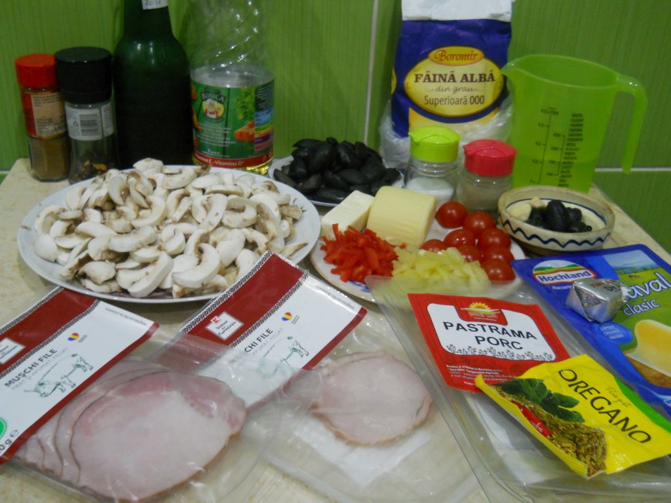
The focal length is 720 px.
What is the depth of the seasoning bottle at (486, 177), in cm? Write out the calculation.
Edge pixels: (492, 139), (480, 211)
Actual span ~ 7.1 cm
Span in pixels = sqrt((492 - 480)**2 + (211 - 139)**2) = 73 px
Depth = focal length * actual span / span in pixels = 720 * 7.1 / 73 = 70.0 cm
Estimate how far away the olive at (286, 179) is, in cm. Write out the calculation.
Edge pixels: (272, 173), (297, 184)
Actual span ~ 2.6 cm
Span in pixels = sqrt((297 - 272)**2 + (184 - 173)**2) = 27 px
Depth = focal length * actual span / span in pixels = 720 * 2.6 / 27 = 69.3 cm
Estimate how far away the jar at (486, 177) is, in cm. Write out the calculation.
Edge pixels: (492, 139), (480, 211)
Actual span ~ 7.1 cm
Span in pixels = sqrt((492 - 480)**2 + (211 - 139)**2) = 73 px
Depth = focal length * actual span / span in pixels = 720 * 7.1 / 73 = 70.0 cm
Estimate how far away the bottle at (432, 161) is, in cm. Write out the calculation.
Edge pixels: (444, 126), (437, 206)
Actual span ~ 7.8 cm
Span in pixels = sqrt((444 - 437)**2 + (206 - 126)**2) = 80 px
Depth = focal length * actual span / span in pixels = 720 * 7.8 / 80 = 70.2 cm
